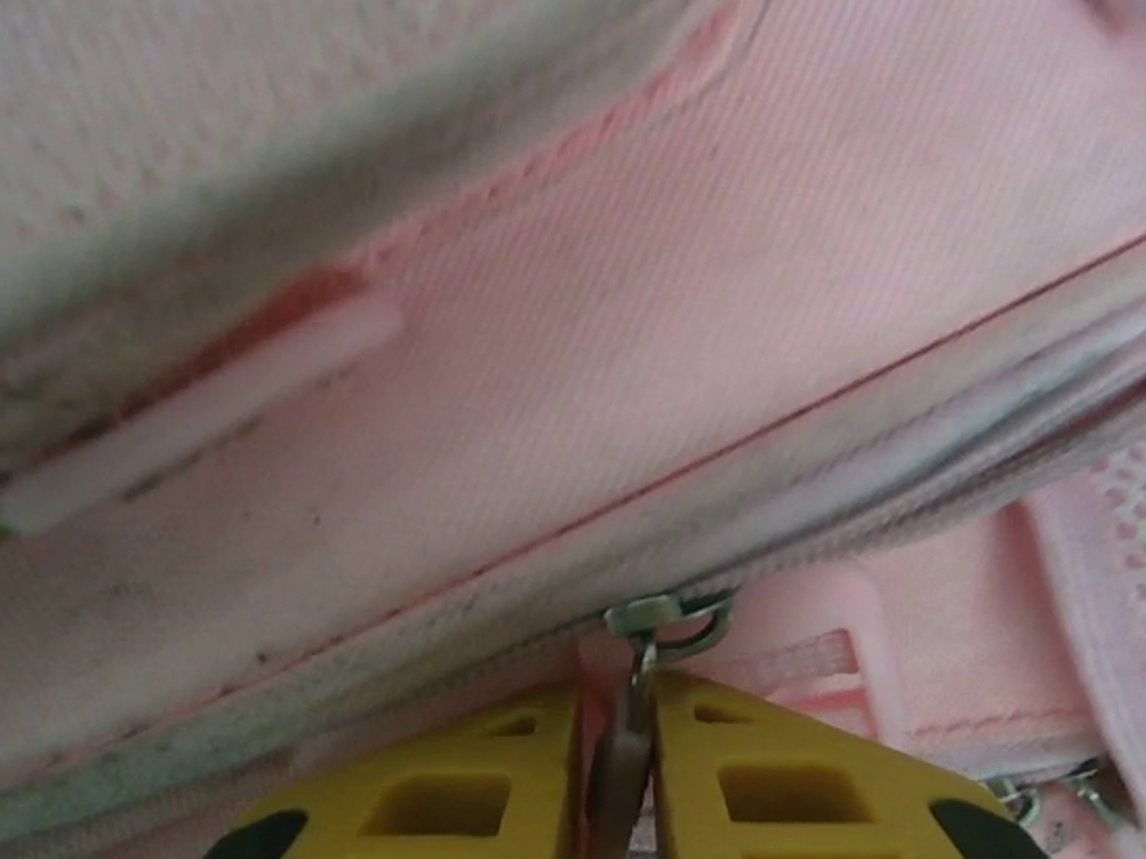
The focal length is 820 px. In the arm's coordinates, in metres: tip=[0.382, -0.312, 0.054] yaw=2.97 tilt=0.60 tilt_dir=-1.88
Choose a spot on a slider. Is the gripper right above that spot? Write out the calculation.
Slider: pixel (668, 616)
Spot straight below the gripper: (621, 724)
Error right in the image ≈ 0.004 m
Error up in the image ≈ 0.013 m
Image right, in the arm's axes = (cos(yaw), sin(yaw)) = (cos(2.97), sin(2.97)) = (-0.985, 0.171)
Image up, in the arm's axes = (-sin(yaw), cos(yaw)) = (-0.171, -0.985)
Move = error right × image right + error up × image up = 0.004 × (-0.985, 0.171) + 0.013 × (-0.171, -0.985) = (-0.006, -0.012) m
Goal = tip + move = (0.382, -0.312) + (-0.006, -0.012) = (0.376, -0.324) m
Distance to move = √((-0.006)² + (-0.012)²) = 0.013 m
Lined up (within 0.02 m)? 0.013 < 0.02, so yes
